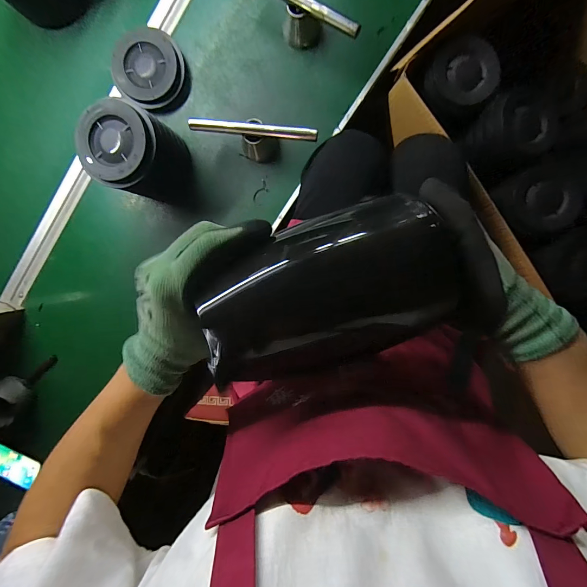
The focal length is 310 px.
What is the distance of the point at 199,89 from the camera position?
0.54 metres

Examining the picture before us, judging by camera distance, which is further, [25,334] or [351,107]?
[25,334]

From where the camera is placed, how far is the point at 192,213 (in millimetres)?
592

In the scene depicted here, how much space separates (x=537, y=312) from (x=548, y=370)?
58 millimetres

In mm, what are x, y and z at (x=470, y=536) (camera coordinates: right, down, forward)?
(100, 137, 178)

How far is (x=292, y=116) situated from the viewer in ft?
1.84

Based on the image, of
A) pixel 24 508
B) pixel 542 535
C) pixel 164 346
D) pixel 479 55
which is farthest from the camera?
pixel 479 55

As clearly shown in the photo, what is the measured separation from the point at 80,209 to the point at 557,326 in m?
0.72

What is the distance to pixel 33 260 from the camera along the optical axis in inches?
23.64

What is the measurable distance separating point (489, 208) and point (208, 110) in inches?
20.14

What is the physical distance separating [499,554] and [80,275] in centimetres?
73.8

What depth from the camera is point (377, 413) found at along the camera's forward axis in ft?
0.77

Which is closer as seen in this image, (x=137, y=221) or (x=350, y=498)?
(x=350, y=498)

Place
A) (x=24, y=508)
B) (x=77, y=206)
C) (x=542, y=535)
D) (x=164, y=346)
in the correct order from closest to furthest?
1. (x=542, y=535)
2. (x=164, y=346)
3. (x=24, y=508)
4. (x=77, y=206)

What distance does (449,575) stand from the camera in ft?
0.54

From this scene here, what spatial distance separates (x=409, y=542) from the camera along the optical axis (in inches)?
7.05

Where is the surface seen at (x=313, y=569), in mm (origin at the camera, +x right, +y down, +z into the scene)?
(11, 145, 164)

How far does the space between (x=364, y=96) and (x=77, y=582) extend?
25.96 inches

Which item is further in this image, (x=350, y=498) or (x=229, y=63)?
(x=229, y=63)

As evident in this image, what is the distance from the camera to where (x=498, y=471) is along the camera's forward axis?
0.21m

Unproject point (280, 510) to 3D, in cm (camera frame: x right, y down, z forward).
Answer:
(-0.8, 13.0, 18.8)

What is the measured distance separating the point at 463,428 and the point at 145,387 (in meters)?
0.26

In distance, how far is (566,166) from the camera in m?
0.51
